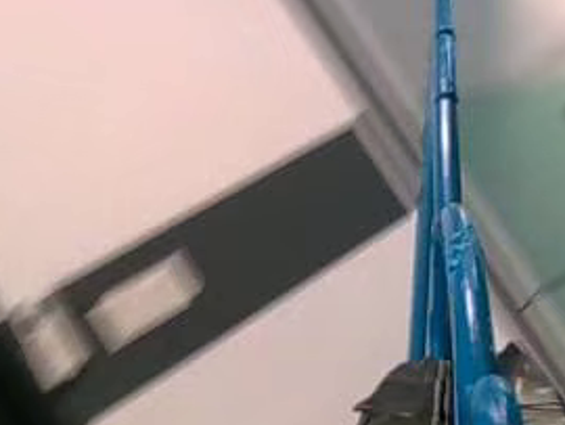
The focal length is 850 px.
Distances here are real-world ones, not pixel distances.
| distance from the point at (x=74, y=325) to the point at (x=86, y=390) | 0.1 m |
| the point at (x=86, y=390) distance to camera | 1.2 m |
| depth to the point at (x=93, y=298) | 1.3 m |
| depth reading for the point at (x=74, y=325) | 1.2 m |
